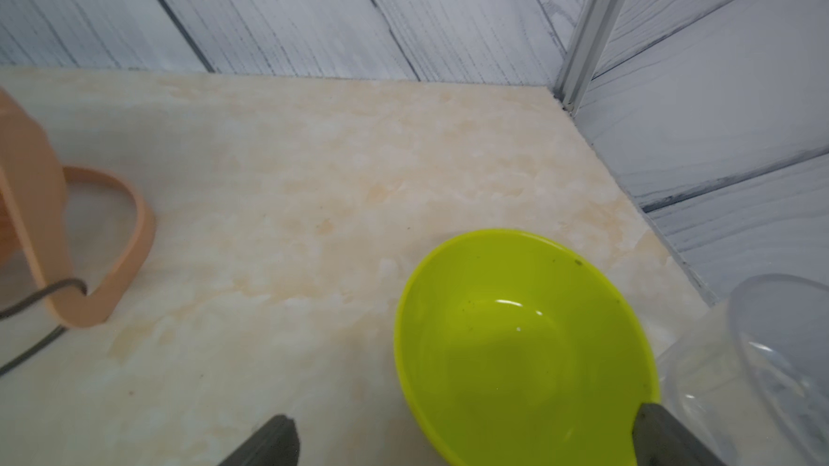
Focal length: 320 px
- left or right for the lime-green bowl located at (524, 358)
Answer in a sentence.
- In the photo, the lime-green bowl located at (524, 358) is found to the right of the gripper.
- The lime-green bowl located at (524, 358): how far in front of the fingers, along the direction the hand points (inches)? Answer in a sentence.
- The along-axis distance from the fingertips to the lime-green bowl located at (524, 358) works out to 2.6 in.
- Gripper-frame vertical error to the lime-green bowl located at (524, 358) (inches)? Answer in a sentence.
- The up/down move of the end effector in its own frame that lines it up with the lime-green bowl located at (524, 358) is 1.7 in down.
